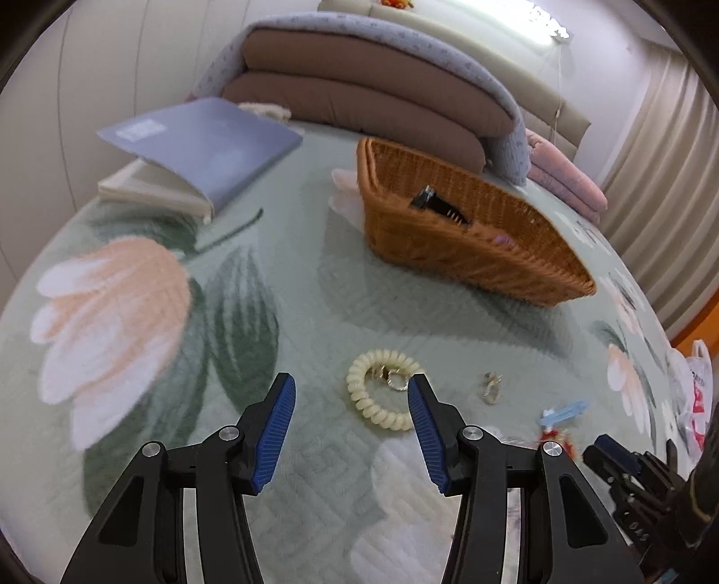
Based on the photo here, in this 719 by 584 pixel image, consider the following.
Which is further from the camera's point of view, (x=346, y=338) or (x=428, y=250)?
(x=428, y=250)

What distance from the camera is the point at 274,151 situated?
303mm

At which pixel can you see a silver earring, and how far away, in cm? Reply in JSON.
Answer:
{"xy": [492, 389], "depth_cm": 18.1}

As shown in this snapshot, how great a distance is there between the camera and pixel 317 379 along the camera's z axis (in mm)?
152

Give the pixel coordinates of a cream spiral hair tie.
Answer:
[382,391]

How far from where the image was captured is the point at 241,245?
0.202 m

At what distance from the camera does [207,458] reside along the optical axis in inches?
2.45

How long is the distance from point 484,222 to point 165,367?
0.389 meters

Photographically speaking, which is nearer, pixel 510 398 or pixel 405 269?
pixel 510 398

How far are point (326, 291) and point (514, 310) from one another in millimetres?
191

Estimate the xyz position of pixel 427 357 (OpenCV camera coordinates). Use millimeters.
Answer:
(50, 34, 183)

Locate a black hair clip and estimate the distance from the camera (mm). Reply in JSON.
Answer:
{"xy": [443, 208], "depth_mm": 247}

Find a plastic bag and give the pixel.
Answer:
(697, 387)

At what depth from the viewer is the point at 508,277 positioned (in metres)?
0.221

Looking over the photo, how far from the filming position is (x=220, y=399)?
0.420 feet

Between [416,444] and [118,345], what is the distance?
188 millimetres

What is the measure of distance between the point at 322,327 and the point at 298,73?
1.804 feet

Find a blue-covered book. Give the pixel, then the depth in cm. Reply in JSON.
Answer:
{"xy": [198, 148], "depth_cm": 22.0}

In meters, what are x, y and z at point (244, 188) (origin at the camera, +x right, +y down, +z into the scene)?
(-0.114, -0.124, 0.254)

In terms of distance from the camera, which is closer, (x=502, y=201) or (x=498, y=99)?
(x=502, y=201)

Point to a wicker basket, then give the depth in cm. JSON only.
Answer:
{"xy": [472, 243], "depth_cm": 18.0}

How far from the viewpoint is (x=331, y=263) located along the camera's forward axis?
8.47 inches

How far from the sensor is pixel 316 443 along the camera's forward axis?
0.129 meters
